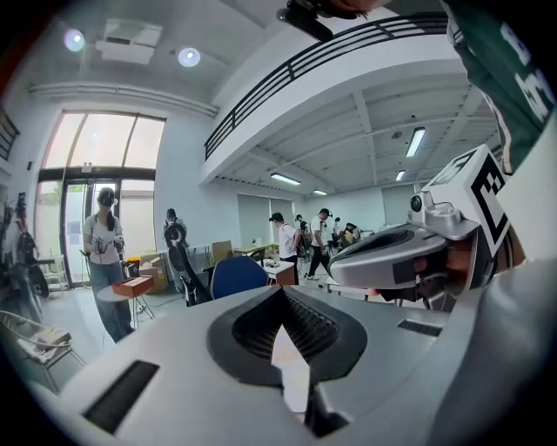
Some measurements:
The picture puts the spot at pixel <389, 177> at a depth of 13 feet.
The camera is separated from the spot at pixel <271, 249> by 13 feet.
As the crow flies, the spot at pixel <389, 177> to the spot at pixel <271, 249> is 17 feet.
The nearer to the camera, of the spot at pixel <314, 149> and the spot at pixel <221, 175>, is the spot at pixel <314, 149>.
